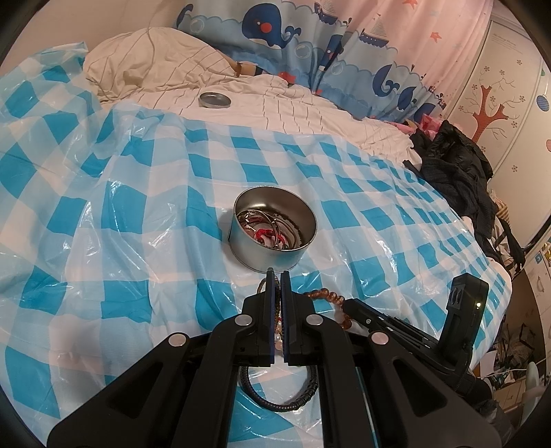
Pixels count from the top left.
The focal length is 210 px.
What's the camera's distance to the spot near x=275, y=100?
63.1 cm
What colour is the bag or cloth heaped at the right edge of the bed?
It is black.
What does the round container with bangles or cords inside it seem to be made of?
It seems to be made of shiny metal.
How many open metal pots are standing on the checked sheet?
One.
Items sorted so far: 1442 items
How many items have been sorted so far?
1442 items have been sorted so far.
